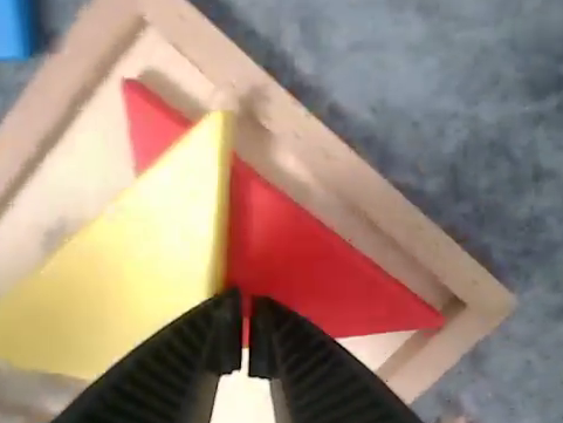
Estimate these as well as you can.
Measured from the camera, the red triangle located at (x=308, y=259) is 12.9 centimetres away.
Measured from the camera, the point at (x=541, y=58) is 12.4 centimetres away.
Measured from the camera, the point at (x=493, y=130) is 12.8 centimetres away.
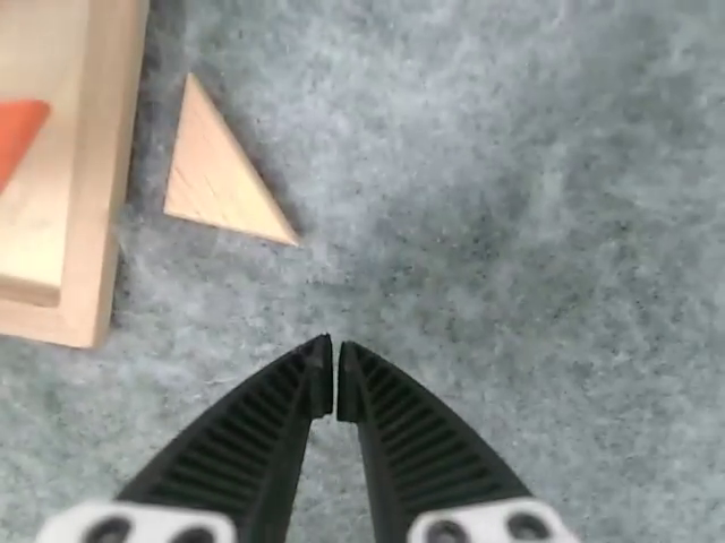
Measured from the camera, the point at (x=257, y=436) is 9.4 centimetres away.
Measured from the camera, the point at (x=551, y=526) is 7.3 centimetres away.
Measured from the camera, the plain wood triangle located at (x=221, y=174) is 12.7 centimetres away.
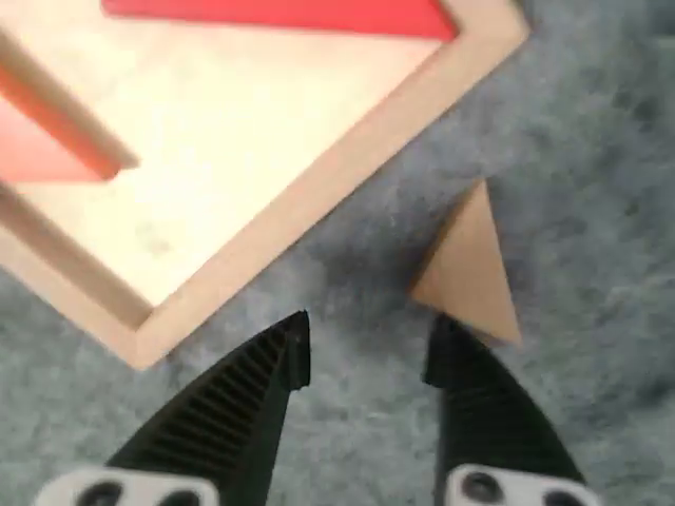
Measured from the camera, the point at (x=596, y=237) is 12.3 centimetres away.
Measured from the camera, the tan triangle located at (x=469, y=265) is 11.8 centimetres away.
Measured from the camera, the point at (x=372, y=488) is 15.3 centimetres away.
